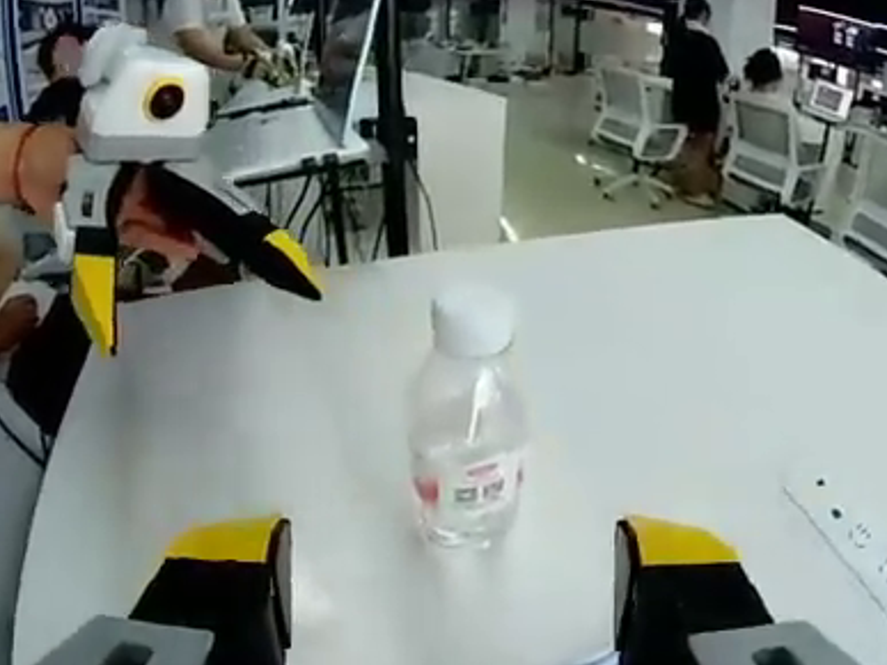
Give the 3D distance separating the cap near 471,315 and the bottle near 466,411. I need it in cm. 4.2 cm
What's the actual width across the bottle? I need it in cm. 5.1 cm
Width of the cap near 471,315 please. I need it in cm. 3.2 cm
